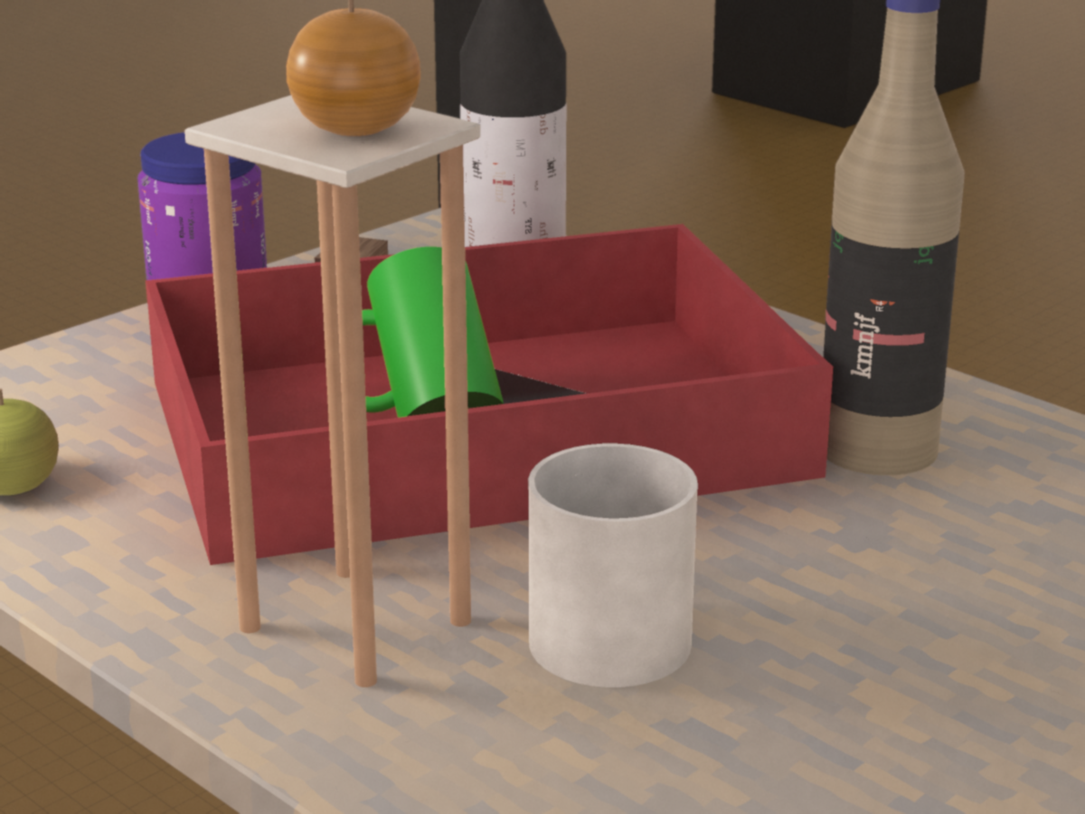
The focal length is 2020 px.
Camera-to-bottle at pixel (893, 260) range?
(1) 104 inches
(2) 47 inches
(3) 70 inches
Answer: (2)
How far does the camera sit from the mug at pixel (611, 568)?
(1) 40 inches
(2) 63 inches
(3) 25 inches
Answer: (1)
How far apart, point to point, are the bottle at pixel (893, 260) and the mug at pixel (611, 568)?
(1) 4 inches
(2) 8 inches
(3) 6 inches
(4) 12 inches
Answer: (4)
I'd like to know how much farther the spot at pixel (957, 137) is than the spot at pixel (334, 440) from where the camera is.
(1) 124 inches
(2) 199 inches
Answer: (1)
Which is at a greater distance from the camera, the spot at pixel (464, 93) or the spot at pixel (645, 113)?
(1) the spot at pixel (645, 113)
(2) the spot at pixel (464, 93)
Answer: (1)
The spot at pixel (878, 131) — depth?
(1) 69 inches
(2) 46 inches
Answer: (2)
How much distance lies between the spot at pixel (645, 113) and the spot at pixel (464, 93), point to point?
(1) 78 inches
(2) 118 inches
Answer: (2)
